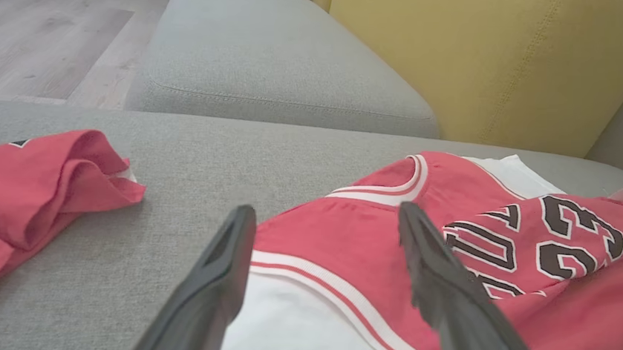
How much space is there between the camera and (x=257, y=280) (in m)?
0.208

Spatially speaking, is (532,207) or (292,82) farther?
(292,82)

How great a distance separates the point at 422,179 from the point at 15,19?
200.8cm

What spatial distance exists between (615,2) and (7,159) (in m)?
0.793

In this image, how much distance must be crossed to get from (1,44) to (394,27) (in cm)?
142.0

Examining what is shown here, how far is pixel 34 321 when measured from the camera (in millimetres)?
175

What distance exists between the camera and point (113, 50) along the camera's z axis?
1518mm

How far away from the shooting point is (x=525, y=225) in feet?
0.870

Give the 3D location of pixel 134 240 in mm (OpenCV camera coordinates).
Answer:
(-110, 41, 227)

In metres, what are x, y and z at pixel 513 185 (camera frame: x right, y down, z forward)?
(0.221, 0.011, 0.387)

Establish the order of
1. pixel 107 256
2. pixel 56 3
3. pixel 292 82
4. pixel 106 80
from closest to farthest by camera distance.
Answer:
pixel 107 256, pixel 292 82, pixel 106 80, pixel 56 3

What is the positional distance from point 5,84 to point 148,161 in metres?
1.159

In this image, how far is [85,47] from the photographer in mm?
1480

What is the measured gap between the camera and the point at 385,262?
0.720 feet

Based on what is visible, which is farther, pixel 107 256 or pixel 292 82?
pixel 292 82

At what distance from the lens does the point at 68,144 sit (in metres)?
0.205

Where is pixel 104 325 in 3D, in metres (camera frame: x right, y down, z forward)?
(-0.103, 0.075, 0.180)

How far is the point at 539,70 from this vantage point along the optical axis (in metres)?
0.600

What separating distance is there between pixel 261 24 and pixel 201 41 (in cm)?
22.5

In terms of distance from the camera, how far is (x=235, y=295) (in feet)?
0.273

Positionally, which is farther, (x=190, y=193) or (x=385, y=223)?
(x=190, y=193)

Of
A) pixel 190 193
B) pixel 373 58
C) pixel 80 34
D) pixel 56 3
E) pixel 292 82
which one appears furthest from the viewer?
pixel 56 3

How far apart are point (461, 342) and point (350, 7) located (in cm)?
140.9
